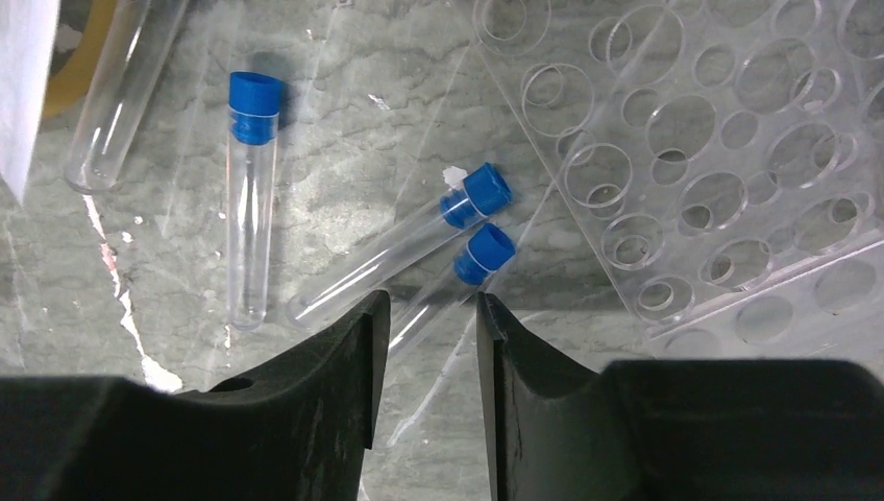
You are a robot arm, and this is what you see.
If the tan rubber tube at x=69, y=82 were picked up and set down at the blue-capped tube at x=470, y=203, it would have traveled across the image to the right.
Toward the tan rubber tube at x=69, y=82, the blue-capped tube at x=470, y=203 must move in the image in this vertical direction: up.
